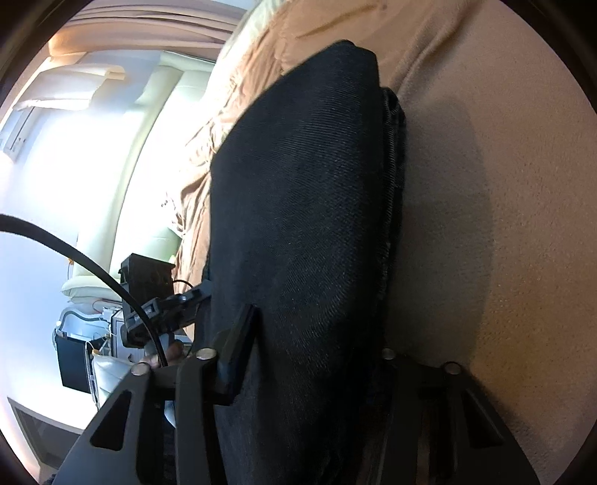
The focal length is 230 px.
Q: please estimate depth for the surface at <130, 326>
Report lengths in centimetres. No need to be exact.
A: 21
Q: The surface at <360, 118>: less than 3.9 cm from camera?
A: no
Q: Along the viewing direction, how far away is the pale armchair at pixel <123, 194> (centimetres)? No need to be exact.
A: 98
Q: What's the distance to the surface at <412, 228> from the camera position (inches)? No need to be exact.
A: 5
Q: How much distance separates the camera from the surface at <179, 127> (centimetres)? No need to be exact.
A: 107
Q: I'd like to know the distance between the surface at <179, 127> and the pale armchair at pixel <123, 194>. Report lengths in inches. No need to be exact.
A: 19
